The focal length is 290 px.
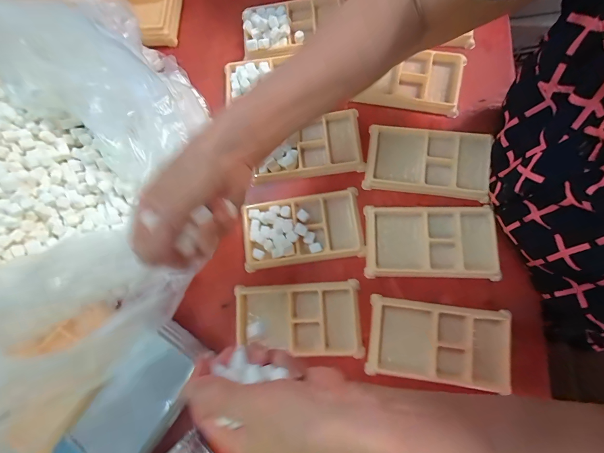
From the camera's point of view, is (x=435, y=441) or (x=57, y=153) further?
(x=57, y=153)

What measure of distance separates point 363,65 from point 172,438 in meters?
0.405

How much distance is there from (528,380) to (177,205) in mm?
356

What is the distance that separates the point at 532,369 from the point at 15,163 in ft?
2.013

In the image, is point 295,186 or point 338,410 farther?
point 295,186

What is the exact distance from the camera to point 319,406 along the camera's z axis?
177mm

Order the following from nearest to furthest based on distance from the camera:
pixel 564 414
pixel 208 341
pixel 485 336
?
pixel 564 414
pixel 485 336
pixel 208 341

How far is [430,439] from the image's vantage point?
0.177 m

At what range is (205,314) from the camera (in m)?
0.333

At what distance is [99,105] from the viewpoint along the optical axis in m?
0.324

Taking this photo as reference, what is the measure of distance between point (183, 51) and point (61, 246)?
305 mm

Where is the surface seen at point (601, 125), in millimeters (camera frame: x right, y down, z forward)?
(183, -62, 176)

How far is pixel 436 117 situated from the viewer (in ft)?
1.138

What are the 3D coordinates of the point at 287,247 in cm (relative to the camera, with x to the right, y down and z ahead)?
(-1.6, 2.4, 32.5)

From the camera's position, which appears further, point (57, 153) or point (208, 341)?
point (57, 153)

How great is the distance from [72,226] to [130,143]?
137 mm

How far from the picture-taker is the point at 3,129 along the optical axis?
1.171 ft

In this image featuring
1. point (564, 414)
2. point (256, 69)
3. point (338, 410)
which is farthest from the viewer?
point (256, 69)

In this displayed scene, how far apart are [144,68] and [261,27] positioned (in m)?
0.162

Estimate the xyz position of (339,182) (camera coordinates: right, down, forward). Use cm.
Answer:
(4.5, -5.3, 34.8)

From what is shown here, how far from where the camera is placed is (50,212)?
1.131 ft

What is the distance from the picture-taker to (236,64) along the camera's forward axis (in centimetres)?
38.3

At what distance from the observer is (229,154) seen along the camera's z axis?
0.213m
